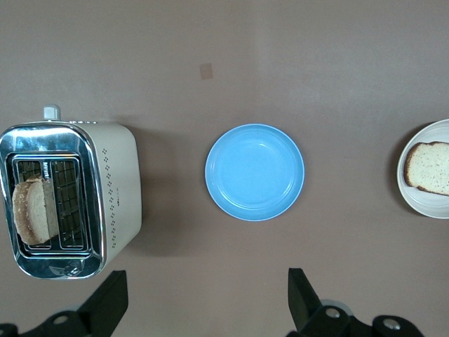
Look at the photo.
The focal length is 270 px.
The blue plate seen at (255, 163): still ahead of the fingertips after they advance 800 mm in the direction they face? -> Nope.
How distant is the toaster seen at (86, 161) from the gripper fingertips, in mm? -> Roughly 314 mm.
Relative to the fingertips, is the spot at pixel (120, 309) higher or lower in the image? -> Lower.
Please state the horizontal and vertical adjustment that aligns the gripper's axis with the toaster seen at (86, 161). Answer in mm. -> 196 mm to the left, 57 mm up.
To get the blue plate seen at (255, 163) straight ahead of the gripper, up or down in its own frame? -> Up.
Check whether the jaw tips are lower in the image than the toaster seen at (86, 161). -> Yep.
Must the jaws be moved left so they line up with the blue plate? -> Nope.
